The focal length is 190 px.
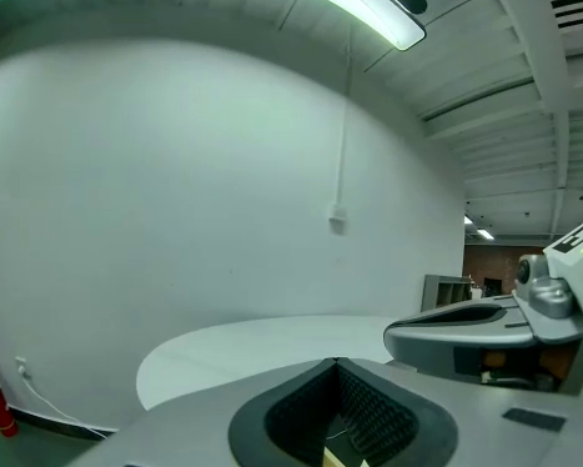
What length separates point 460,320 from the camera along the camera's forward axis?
0.10 m

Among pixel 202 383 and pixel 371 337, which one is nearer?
pixel 202 383

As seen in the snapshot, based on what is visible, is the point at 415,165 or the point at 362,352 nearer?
the point at 362,352

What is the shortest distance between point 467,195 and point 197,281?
387.1cm

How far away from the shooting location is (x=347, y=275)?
40.88 inches

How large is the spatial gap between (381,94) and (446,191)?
3.741 ft

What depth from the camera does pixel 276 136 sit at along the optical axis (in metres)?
0.96

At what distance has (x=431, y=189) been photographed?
1.43 m

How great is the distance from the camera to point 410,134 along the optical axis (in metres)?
1.37

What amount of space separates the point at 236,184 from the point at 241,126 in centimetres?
29.7

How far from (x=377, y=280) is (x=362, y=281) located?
0.435 ft

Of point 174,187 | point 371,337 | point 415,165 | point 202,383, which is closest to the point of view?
point 202,383

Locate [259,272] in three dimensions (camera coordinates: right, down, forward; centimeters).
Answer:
(-15.4, 18.0, 87.4)

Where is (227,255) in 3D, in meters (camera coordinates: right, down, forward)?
(-0.283, 0.091, 0.835)

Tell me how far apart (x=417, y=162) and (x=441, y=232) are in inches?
27.71

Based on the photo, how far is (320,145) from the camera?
3.414 feet

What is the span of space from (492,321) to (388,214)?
4.146 feet

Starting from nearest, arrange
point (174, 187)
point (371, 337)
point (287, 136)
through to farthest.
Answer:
point (371, 337)
point (174, 187)
point (287, 136)

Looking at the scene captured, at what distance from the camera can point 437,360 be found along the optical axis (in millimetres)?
75

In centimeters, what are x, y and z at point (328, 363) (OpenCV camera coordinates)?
(1.9, 7.4, 9.0)

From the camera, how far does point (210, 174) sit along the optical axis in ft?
2.75

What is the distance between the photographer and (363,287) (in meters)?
1.07

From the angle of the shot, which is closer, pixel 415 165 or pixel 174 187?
pixel 174 187
